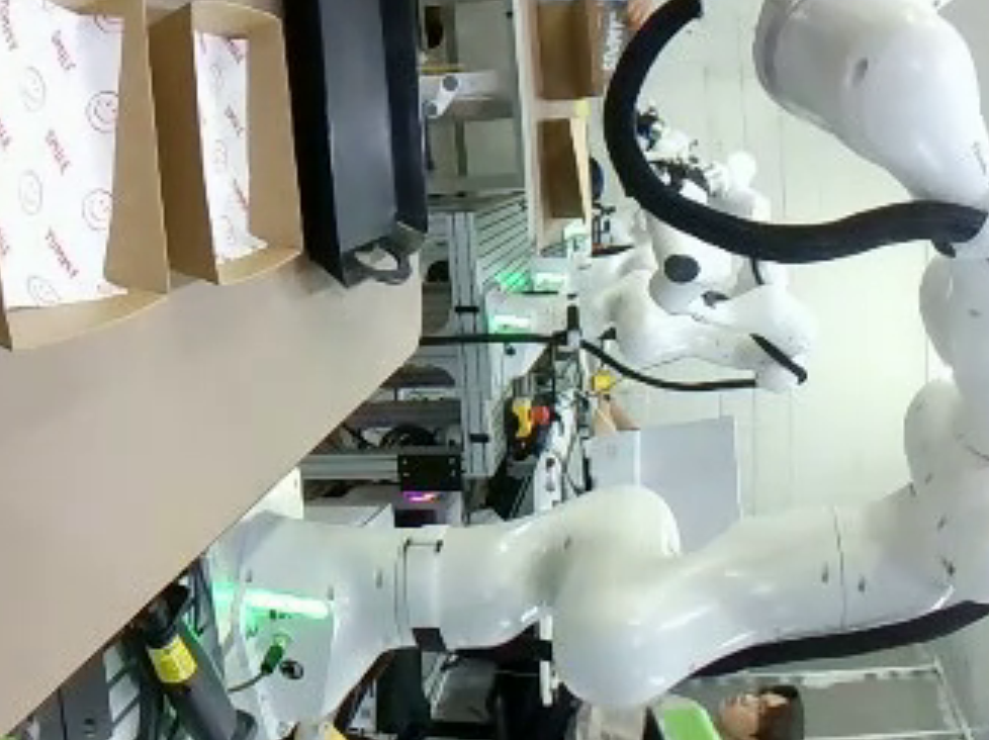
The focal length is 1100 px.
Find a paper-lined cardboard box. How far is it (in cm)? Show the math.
Location: (247, 144)
Edge pixels: (213, 2), (239, 280)
Size in pixels = √((239 − 213)² + (280 − 2)²) = 279 px
Actual size ≈ 16.0 cm
Distance from the camera = focal length × actual size ÷ size in pixels = 1100 × 16.0 ÷ 279 = 63.1 cm
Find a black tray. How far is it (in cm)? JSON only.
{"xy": [353, 159], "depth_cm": 82.9}
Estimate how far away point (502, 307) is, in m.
2.554
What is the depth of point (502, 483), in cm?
268.9
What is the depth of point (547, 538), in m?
0.990
